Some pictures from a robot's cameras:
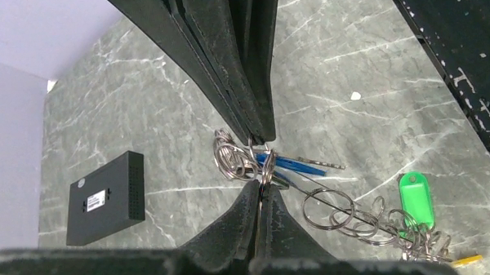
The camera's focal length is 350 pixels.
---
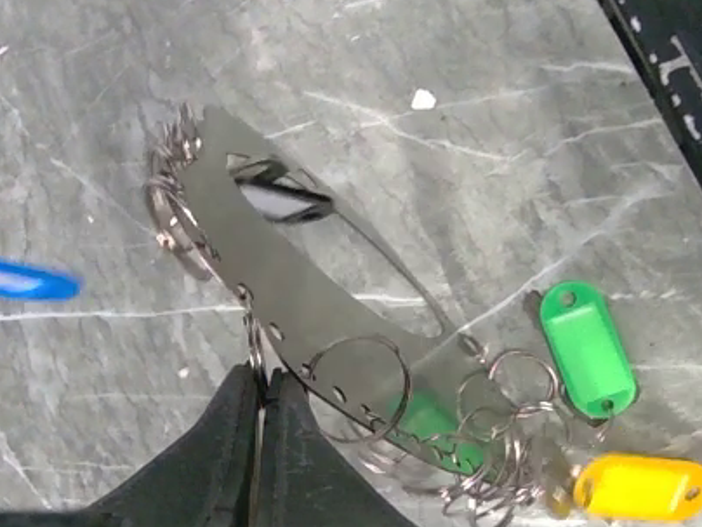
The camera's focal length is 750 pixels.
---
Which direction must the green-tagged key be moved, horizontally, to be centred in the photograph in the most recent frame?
left
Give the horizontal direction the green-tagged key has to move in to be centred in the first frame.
left
